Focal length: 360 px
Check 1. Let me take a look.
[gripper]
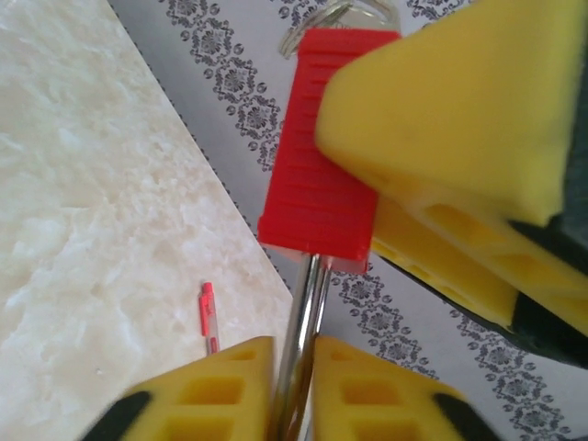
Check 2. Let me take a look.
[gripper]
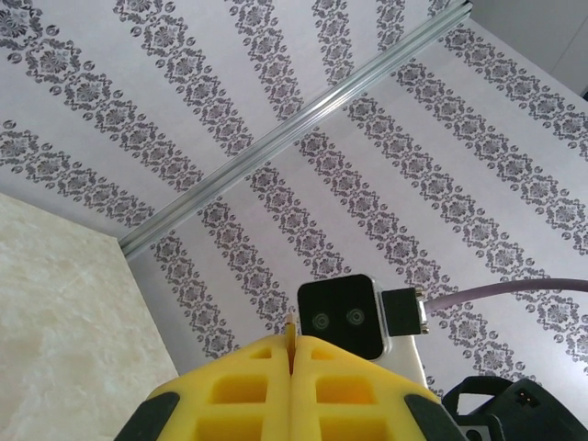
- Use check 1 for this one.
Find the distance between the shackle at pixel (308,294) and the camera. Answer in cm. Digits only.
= 7.7
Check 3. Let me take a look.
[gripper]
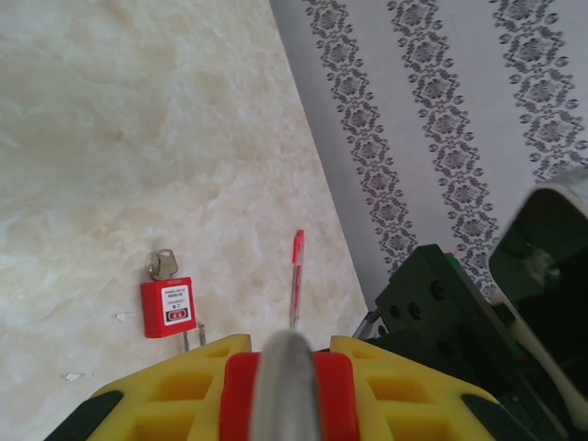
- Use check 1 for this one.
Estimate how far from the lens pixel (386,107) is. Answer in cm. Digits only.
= 5.5
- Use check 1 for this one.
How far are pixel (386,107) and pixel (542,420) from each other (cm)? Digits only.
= 69.1
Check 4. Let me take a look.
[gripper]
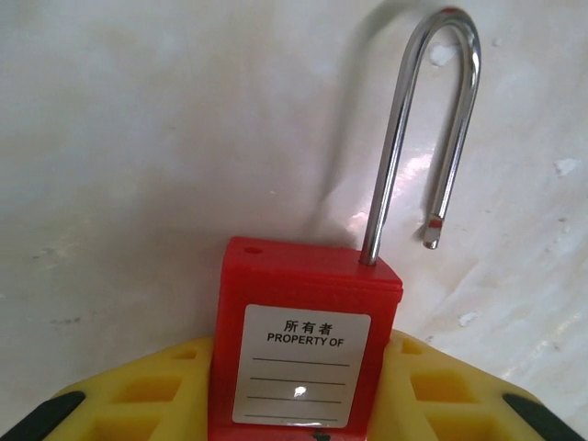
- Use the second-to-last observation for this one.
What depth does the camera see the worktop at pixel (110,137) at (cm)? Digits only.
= 30.7
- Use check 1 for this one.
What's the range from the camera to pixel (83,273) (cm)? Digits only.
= 26.3
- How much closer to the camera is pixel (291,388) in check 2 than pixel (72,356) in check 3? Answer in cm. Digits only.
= 18.0
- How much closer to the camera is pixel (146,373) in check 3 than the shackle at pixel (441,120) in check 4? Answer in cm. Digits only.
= 2.2
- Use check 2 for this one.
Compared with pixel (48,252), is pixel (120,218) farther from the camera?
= Yes
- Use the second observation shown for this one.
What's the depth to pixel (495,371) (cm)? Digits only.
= 60.3
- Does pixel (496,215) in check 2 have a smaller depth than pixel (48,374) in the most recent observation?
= No
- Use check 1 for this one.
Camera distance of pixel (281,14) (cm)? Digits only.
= 46.3
